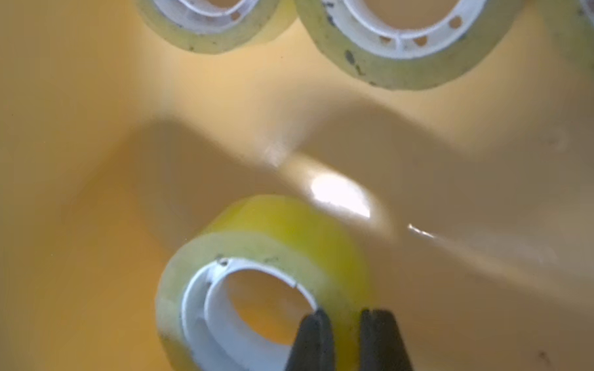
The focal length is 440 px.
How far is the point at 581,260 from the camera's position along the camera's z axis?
0.101m

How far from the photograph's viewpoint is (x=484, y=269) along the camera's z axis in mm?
111

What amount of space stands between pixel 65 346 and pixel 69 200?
0.031 metres

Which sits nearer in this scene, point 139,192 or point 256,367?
point 256,367

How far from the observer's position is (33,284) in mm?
110

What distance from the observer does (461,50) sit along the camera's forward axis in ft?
0.255

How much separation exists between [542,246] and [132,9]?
0.112 meters

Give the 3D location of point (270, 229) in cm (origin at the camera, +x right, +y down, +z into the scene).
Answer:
(-0.5, 0.7, 9.1)

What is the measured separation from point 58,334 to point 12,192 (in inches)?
1.35

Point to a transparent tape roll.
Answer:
(284,229)

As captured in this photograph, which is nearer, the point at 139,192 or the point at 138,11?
the point at 138,11

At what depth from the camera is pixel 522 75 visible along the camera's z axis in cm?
9.1

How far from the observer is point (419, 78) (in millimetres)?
83

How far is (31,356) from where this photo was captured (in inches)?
4.35

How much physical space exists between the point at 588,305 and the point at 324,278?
6.4 centimetres

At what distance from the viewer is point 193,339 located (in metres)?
0.104

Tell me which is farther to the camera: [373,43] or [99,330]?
[99,330]

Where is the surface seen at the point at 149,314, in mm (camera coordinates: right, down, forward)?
(-38, 30, 126)
